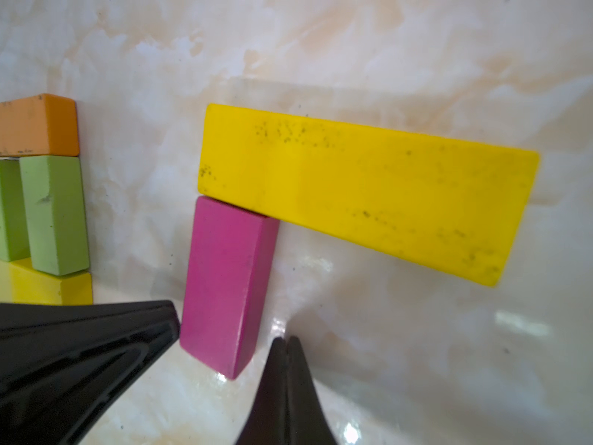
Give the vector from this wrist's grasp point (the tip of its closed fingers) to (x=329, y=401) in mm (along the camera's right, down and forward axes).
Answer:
(14, 15, 0)

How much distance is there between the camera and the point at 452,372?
0.261 feet

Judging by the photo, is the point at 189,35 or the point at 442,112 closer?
the point at 442,112

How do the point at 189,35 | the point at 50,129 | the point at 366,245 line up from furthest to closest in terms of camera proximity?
the point at 50,129, the point at 189,35, the point at 366,245

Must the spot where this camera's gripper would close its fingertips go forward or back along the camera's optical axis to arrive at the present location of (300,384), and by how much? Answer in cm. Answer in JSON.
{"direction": "back", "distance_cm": 2.5}

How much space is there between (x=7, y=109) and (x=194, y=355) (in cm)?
16.5

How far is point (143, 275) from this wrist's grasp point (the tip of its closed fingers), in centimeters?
8.7

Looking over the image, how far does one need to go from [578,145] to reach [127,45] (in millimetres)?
171

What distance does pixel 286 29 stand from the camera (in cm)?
8.6

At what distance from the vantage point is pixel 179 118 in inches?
4.27

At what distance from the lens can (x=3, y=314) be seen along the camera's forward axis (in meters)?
0.070

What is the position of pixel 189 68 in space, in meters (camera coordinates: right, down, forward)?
(-0.046, -0.061, 0.103)

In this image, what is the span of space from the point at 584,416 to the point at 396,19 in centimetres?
11.5

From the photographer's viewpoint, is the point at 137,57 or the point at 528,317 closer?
the point at 528,317

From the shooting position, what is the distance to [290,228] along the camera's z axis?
0.311 ft

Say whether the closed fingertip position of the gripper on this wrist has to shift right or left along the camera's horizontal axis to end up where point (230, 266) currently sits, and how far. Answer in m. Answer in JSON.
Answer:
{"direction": "left", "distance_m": 0.021}

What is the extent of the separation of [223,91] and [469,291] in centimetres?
10.8

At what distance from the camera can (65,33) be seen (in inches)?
5.14

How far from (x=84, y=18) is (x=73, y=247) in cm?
11.4

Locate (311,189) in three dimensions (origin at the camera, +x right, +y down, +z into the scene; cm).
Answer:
(0.4, -0.9, 7.4)

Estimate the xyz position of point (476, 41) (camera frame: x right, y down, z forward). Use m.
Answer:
(0.049, -0.046, 0.068)

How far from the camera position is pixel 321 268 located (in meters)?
0.092

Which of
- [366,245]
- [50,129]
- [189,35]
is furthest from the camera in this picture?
[50,129]

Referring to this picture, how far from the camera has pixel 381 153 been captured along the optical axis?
0.215ft

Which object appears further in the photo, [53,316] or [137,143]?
[137,143]

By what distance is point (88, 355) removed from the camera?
0.078 metres

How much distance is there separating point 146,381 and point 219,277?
97 mm
